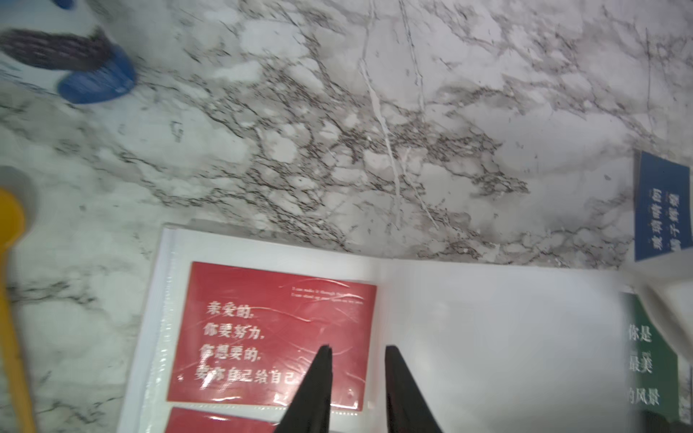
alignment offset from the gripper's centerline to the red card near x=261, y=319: 70 millimetres to the left and 56 millimetres down
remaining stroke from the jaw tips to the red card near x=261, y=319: 69 millimetres
